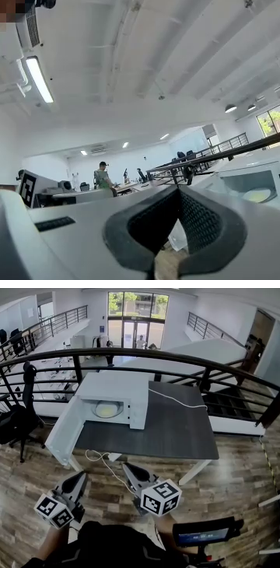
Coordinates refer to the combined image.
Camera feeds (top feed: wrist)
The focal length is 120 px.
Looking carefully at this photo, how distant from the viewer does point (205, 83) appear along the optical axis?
4.178 metres

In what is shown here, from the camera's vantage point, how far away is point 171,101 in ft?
15.224

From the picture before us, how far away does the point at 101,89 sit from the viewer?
3.455 metres

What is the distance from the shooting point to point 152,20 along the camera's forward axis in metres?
1.784

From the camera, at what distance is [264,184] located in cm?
41.8

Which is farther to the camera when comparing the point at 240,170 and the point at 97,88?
the point at 97,88

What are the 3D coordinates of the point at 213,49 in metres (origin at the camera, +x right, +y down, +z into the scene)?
(2.044, -2.813, 2.490)

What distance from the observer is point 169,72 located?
3547 millimetres

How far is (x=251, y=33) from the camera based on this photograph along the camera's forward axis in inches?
64.02

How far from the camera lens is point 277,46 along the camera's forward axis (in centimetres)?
148.1

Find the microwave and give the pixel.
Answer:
[270,182]

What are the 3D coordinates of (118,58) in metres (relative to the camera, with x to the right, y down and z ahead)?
(-0.585, -1.787, 2.401)

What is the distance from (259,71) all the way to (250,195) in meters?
6.092

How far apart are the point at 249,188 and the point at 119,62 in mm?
3156

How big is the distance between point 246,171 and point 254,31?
14.727 feet

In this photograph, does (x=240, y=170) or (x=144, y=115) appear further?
(x=144, y=115)

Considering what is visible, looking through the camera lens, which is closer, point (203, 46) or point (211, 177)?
point (211, 177)

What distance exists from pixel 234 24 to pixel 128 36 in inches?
113.37
